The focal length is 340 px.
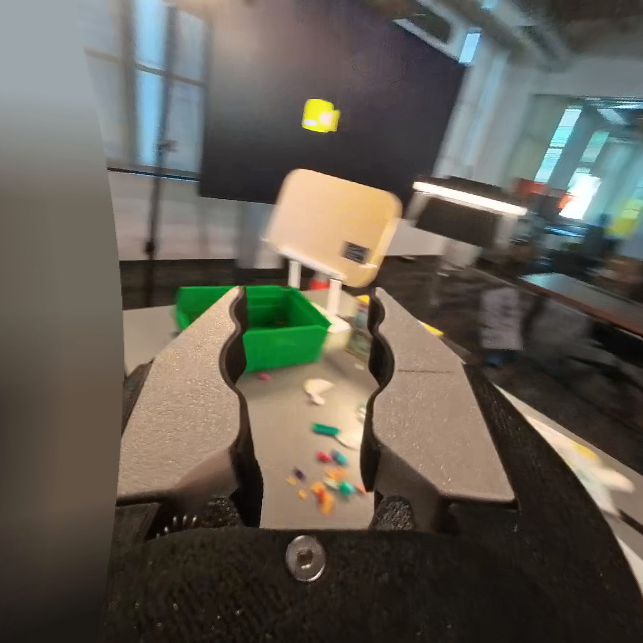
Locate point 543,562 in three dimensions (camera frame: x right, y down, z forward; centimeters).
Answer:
(3.4, 3.7, 5.5)

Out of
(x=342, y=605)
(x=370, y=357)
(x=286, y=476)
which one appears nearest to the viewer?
(x=342, y=605)

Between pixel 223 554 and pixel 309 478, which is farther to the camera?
pixel 309 478

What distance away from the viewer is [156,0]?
7.381 ft

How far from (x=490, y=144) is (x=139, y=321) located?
5573 millimetres

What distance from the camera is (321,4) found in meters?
1.50

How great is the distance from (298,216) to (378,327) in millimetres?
881

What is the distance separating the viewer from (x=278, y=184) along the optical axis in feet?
5.88

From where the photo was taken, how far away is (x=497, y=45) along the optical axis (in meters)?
4.16

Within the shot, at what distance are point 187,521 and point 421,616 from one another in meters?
0.04

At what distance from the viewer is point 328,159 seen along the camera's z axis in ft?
6.22

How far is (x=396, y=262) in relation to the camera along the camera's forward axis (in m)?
4.98

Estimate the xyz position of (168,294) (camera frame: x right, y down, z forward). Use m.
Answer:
(-1.181, -0.215, 2.586)

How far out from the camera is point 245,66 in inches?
56.85

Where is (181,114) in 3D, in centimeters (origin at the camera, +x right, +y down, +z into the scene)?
(-110.5, -163.1, 264.3)

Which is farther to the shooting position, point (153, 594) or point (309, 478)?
point (309, 478)

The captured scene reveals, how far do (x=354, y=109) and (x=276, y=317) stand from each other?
4.930ft

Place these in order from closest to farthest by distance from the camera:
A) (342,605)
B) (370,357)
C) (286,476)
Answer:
(342,605) < (370,357) < (286,476)

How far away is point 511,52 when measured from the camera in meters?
4.37

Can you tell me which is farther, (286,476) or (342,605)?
(286,476)

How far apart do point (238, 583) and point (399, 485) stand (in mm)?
36

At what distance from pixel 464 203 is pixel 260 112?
1250 mm

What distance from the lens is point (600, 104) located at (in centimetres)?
486.8
